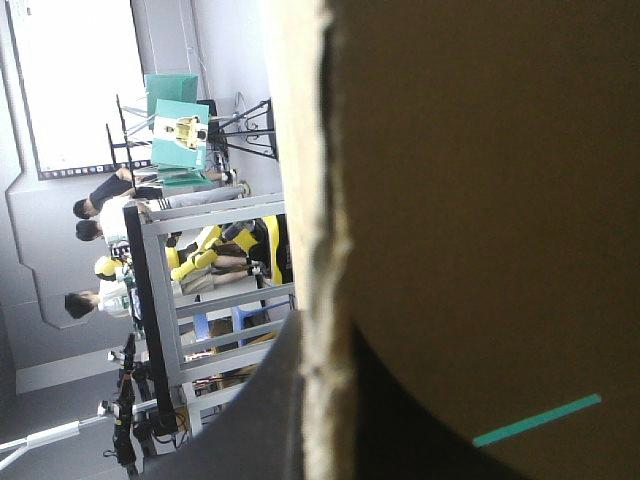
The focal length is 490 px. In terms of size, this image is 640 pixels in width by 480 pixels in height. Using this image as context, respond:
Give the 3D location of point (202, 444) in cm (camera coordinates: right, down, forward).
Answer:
(-1.5, 3.0, 6.6)

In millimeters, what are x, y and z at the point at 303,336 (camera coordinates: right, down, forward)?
(-3, 25, 101)

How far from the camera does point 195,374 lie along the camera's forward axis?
239.2 centimetres

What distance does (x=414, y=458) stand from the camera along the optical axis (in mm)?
62

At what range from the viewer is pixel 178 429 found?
2406 mm

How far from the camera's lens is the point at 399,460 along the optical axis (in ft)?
0.200

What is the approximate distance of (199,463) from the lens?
6.1 centimetres

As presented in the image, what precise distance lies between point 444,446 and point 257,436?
0.081 feet

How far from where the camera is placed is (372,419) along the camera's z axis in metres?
0.072

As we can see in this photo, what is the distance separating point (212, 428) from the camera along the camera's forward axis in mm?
70

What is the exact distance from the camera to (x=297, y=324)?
4.16 inches

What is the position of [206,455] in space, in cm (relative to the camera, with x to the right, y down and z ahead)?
(-1.4, 3.0, 6.3)

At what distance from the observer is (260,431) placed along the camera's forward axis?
0.226 feet
